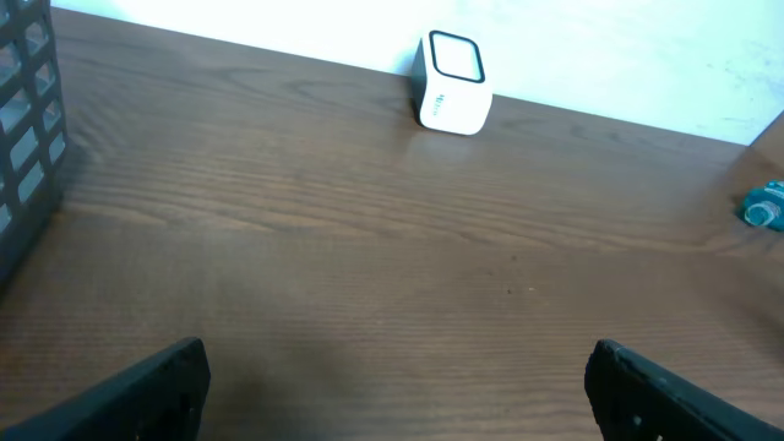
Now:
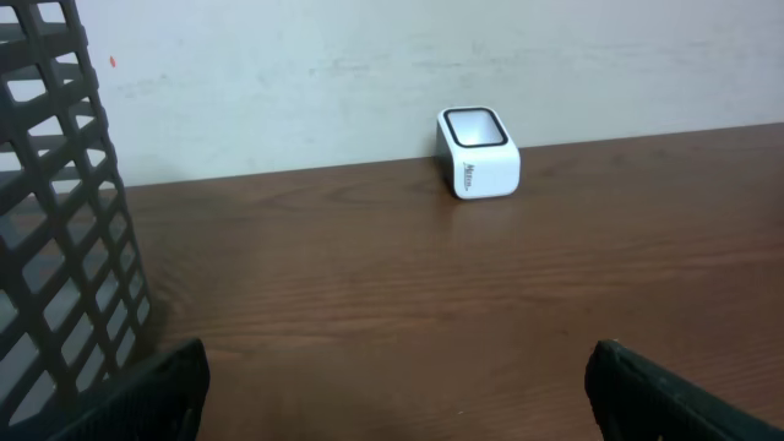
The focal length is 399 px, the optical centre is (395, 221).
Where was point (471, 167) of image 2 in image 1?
[441, 96]
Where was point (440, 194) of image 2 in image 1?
[404, 115]
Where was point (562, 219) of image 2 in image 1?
[513, 172]
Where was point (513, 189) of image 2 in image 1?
[476, 131]
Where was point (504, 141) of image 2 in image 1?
[481, 80]
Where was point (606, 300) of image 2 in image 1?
[532, 253]
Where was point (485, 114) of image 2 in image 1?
[470, 46]
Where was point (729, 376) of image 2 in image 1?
[610, 336]
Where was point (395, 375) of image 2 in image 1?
[324, 276]
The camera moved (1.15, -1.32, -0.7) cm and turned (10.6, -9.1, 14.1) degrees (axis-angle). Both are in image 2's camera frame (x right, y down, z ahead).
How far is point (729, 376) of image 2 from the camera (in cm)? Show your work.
Match in image 1: (610, 336)
Lens distortion: small
With the camera's turn undone = (610, 336) rotated by (-10.6, 9.1, -14.1) degrees = (755, 363)
Shift in x = 755 − 729 = 26 px
Pixels from centre = 755 − 395 = 360 px
Depth = (focal length × move right − pixels from centre × move ahead) / shift = (399 × 1.15 − 360 × (-0.7)) / 26 = (458.85 − (-252)) / 26 = 710.85 / 26 = 27.3 cm
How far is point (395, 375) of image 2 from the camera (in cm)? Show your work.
Match in image 1: (324, 276)
Lens distortion: small
With the camera's turn undone = (324, 276) rotated by (-10.6, 9.1, -14.1) degrees = (411, 361)
Shift in x = 411 − 395 = 16 px
Pixels from centre = 411 − 395 = 16 px
Depth = (focal length × move right − pixels from centre × move ahead) / shift = (399 × 1.15 − 16 × (-0.7)) / 16 = (458.85 − (-11.2)) / 16 = 470.05 / 16 = 29.4 cm
